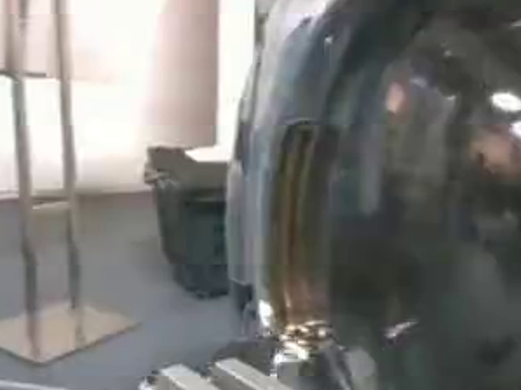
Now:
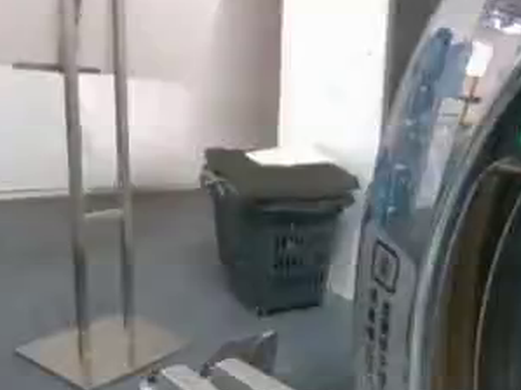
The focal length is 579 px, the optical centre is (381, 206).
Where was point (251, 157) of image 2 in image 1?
[189, 155]
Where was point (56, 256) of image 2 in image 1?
[5, 252]
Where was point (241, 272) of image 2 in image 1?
[183, 259]
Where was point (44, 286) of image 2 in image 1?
out of view
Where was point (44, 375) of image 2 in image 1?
out of view
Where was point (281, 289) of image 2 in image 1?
[220, 274]
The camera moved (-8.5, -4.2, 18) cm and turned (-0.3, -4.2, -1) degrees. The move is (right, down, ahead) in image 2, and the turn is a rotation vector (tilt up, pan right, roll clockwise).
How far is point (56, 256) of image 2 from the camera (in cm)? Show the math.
In image 1: (5, 252)
Lens distortion: too large to triangulate
Depth by eye ≈ 204.7 cm
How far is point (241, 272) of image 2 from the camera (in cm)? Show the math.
In image 1: (183, 259)
Lens distortion: small
With the camera's turn undone = (183, 259) rotated by (0.3, 4.2, 1) degrees = (229, 252)
Shift in y = 252 - 272 = -20 px
Pixels from centre = 252 - 206 = 46 px
Depth = (focal length × move down - pixels from centre × move ahead) / shift = (579 × (-4.2) - 46 × 18) / (-20) = (-2431.8 - 828) / (-20) = -3259.8 / (-20) = 163.0 cm
